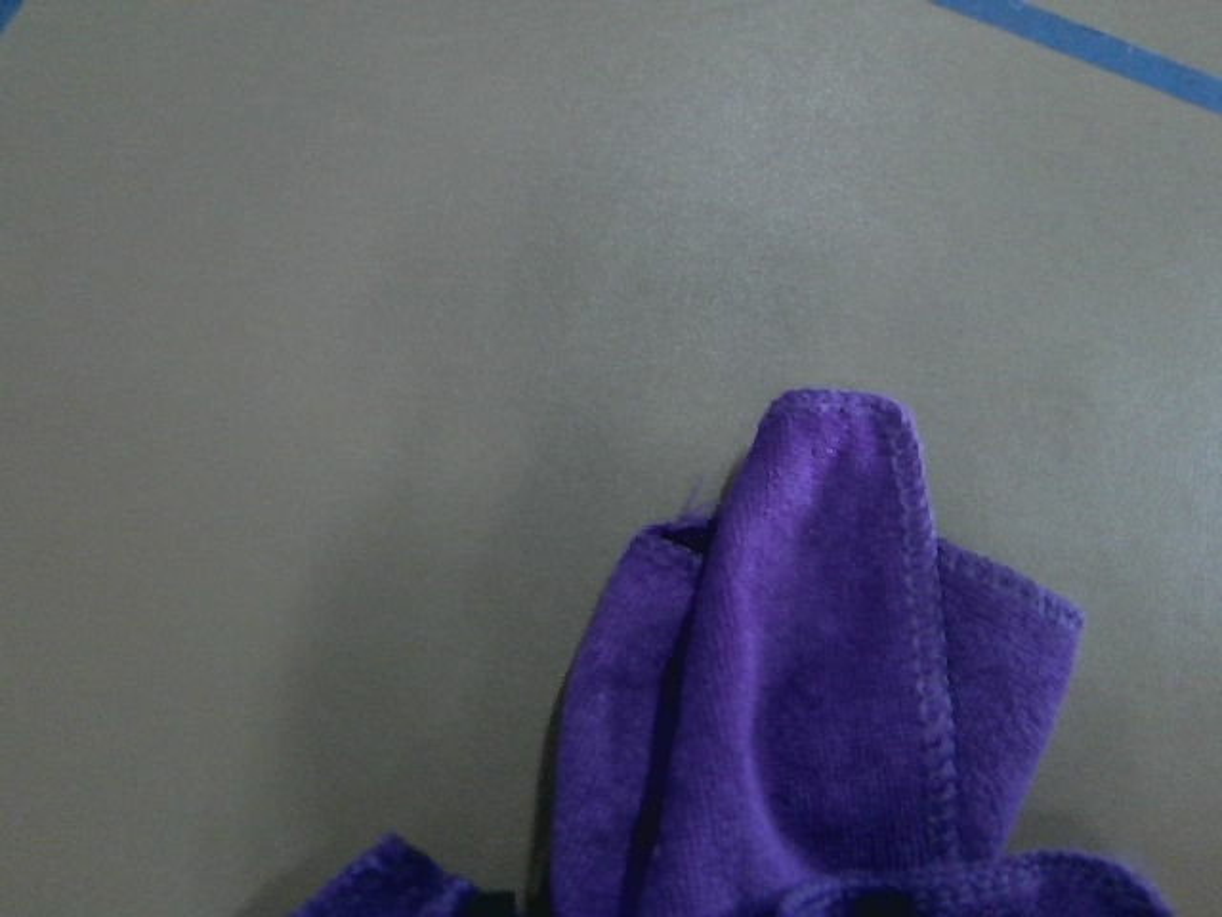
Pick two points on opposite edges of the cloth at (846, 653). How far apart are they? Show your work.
Real size ~ 8.7 cm
Edge pixels: (577, 653), (1074, 653)
Size in pixels = 1074 - 577 = 497 px
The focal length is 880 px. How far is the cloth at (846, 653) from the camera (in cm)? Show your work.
Depth = focal length * real size / size in pixels = 880 * 8.7 / 497 = 15.4 cm
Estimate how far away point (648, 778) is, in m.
0.143
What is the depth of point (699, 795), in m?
0.136
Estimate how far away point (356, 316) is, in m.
0.180
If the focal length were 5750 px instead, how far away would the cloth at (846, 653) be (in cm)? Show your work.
Depth = focal length * real size / size in pixels = 5750 * 8.7 / 497 = 100.7 cm
